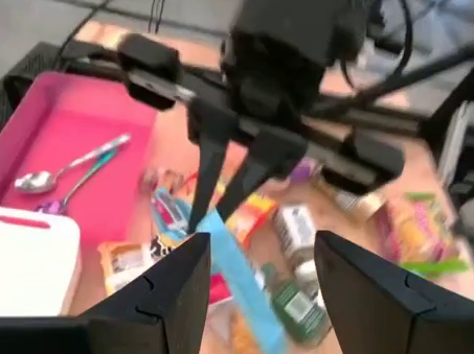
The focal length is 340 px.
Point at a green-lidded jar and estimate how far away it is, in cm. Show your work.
Location: (303, 316)
Edges: (266, 283), (322, 338)
Size in pixels = √((322 - 266)² + (338 - 283)²) = 78 px
Real size ≈ 8.7 cm
Distance = focal length · real size / size in pixels = 340 · 8.7 / 78 = 37.9 cm
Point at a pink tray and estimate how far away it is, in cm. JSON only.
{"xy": [75, 111], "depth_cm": 56.4}
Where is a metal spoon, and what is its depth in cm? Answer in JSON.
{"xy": [34, 183], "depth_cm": 45.3}
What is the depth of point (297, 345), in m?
0.410
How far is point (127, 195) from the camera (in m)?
0.489
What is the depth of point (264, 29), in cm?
15.3
